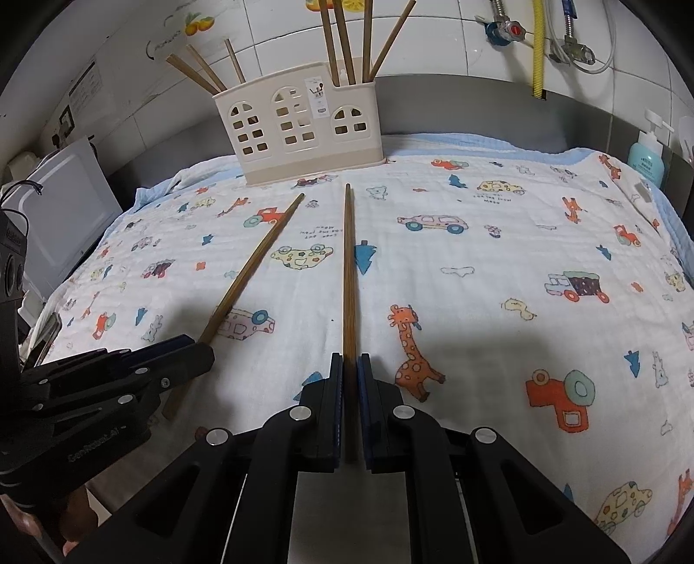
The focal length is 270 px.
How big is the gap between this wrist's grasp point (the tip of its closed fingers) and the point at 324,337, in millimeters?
24

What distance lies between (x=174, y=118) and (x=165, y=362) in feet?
1.75

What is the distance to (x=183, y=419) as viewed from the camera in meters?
0.12

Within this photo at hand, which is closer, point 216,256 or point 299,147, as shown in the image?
point 216,256

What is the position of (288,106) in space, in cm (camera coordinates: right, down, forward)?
(-6.5, -21.4, 24.3)

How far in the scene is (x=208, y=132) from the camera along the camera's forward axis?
0.37m

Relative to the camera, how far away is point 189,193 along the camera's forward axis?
0.39 metres

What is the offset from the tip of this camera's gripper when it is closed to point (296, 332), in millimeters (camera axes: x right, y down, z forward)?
(-30, -15, 21)

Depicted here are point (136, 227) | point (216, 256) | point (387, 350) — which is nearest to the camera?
point (387, 350)

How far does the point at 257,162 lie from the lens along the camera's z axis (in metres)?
0.30

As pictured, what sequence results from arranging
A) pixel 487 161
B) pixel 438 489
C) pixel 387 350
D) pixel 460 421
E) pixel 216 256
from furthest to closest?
1. pixel 487 161
2. pixel 216 256
3. pixel 387 350
4. pixel 460 421
5. pixel 438 489

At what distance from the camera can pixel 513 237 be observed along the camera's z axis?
173 millimetres

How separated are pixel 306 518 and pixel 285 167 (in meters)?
0.34

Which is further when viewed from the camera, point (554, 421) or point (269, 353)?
point (269, 353)

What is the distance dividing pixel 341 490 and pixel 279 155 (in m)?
0.34

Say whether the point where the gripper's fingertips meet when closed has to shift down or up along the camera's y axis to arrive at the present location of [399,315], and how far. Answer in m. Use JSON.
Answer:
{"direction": "up", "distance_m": 0.025}

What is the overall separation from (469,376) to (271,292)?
0.435 ft

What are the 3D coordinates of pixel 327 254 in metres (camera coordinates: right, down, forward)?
(-0.014, -0.029, 0.191)

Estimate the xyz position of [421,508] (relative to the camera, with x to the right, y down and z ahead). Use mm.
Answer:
(16, 46, 43)

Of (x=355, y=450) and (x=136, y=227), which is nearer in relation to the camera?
(x=355, y=450)

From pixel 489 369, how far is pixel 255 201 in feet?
0.94

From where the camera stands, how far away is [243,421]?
117mm

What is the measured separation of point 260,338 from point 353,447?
0.275 feet

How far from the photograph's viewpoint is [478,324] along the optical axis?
0.13m

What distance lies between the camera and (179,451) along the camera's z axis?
0.11 metres

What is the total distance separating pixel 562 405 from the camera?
0.292 feet

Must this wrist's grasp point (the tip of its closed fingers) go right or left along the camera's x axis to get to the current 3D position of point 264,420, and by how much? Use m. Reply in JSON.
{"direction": "left", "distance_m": 0.041}
